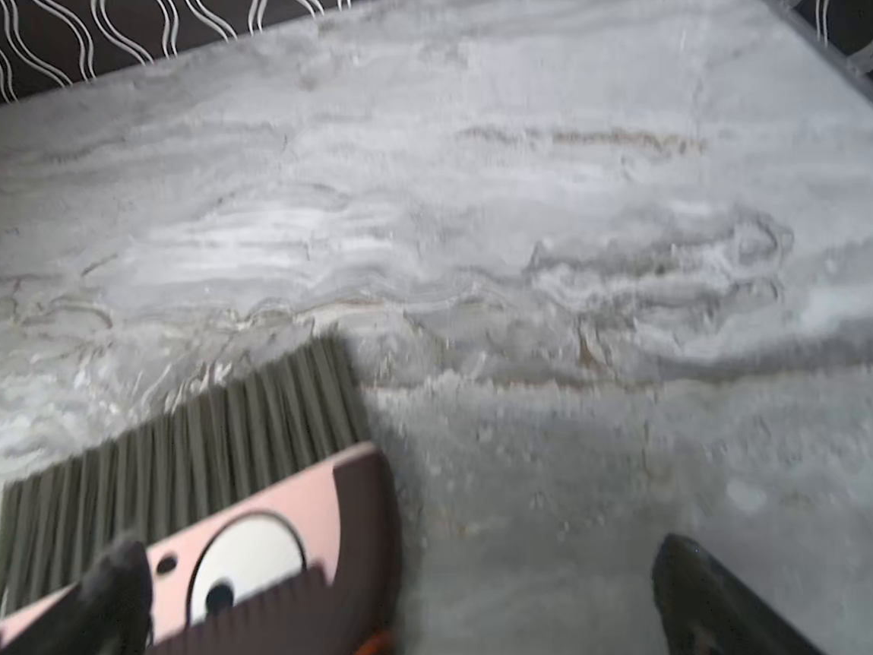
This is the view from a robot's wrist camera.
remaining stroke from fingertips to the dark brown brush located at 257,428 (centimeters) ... 9.8
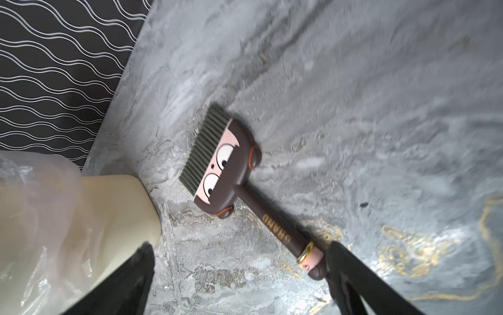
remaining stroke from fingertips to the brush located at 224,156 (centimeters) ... 17.5
